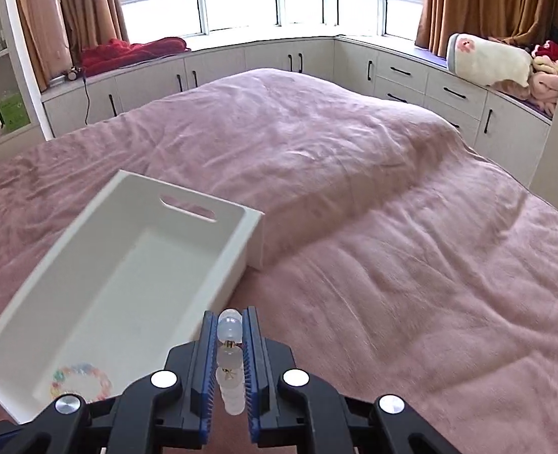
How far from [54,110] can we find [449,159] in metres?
1.467

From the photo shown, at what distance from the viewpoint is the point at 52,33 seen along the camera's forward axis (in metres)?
0.951

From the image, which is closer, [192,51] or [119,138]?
[119,138]

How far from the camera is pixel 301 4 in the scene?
2156 millimetres

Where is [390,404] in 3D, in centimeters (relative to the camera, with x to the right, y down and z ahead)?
(3.1, 4.6, 6.9)

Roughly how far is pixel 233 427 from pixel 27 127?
1.093 metres

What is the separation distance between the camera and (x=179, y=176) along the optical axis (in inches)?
21.85

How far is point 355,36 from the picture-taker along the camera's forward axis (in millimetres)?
1769

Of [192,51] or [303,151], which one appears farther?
[192,51]

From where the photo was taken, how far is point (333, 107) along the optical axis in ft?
2.461

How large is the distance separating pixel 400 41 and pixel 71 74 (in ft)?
6.877

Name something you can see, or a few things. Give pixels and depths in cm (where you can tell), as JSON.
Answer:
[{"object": "wide bed", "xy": [332, 186], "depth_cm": 46.2}, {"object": "white bead bracelet", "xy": [230, 330]}]

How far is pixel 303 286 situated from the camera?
1.175 ft

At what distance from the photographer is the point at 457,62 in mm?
1179

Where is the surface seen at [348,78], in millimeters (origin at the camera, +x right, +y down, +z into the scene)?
(484, -969, 1848)

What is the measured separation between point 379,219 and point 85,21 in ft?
5.589

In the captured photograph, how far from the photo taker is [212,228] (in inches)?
13.71
